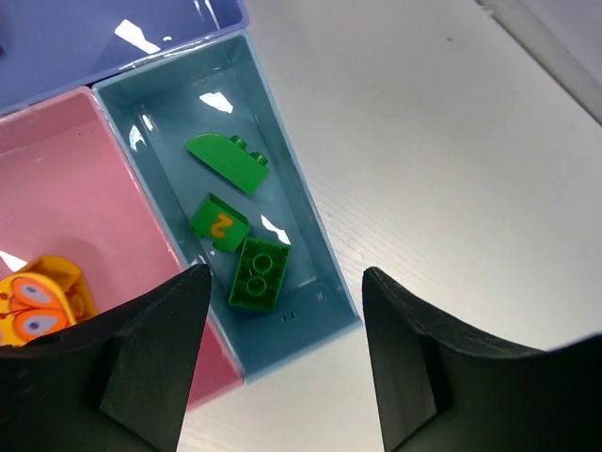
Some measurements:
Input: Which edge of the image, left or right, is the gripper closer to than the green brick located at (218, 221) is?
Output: right
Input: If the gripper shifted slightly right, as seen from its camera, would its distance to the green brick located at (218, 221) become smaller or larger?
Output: larger
